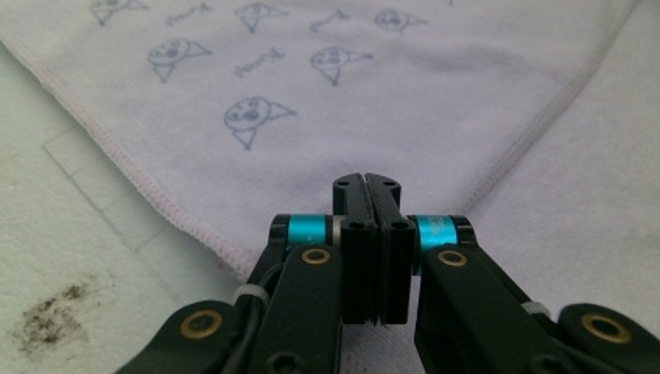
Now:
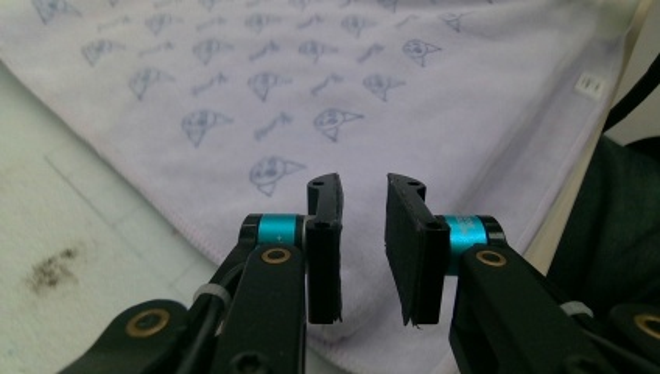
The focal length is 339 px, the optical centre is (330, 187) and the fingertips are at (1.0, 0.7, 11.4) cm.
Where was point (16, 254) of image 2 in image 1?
[0, 292]
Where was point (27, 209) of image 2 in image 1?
[17, 222]
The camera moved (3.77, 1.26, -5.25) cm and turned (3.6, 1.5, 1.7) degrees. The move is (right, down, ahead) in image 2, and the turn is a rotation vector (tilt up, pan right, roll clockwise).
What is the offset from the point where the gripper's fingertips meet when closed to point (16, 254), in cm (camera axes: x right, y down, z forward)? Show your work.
Match in image 1: (0, 292)
Lens distortion: small
Without the rotation = (0, 292) rotated by (-3.6, -1.5, -1.7) degrees = (-22, 330)
Shift in y = 330 - 254 = 76 px
Pixels from centre = 330 - 187 = 143 px
Depth = (focal length * move down - pixels from centre * move ahead) / shift = (339 * 1.26 - 143 * (-5.25)) / 76 = (427.14 - (-750.75)) / 76 = 1177.89 / 76 = 15.5 cm
Right of the camera = (x - centre x) * depth / focal length = (16 - 330) * 15.5 / 339 = -14.4 cm
Down from the camera = (y - centre y) * depth / focal length = (254 - 187) * 15.5 / 339 = 3.1 cm
Offset = (right, down, depth) - fingertips = (-14.4, 3.1, 15.5) - (1.0, 0.7, 11.4) = (-15.4, 2.4, 4.1) cm
Between the fingers? no
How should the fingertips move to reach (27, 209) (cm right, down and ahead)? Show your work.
Match in image 1: (17, 222)
Lens distortion: small
Without the rotation = (17, 222) rotated by (-3.6, -1.5, -1.7) degrees = (-1, 255)
Shift in y = 255 - 209 = 46 px
Pixels from centre = 255 - 187 = 68 px
Depth = (focal length * move down - pixels from centre * move ahead) / shift = (339 * 1.26 - 68 * (-5.25)) / 46 = (427.14 - (-357)) / 46 = 784.14 / 46 = 17.0 cm
Right of the camera ~ -15.4 cm
Down from the camera ~ 1.1 cm
Offset = (right, down, depth) - fingertips = (-15.4, 1.1, 17.0) - (1.0, 0.7, 11.4) = (-16.4, 0.4, 5.6) cm
Between the fingers? no
